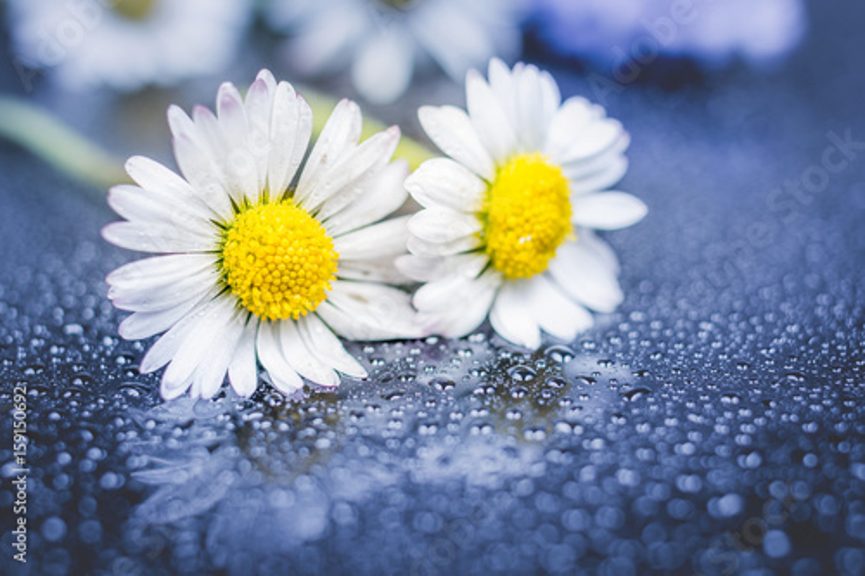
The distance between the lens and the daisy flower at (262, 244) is 3.3 inches.
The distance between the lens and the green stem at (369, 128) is 3.7 inches.
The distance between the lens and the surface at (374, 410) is 3.2 inches.
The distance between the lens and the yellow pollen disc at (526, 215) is 3.5 inches.
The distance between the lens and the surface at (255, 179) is 3.3 inches.
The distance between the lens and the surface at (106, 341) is 3.5 inches.
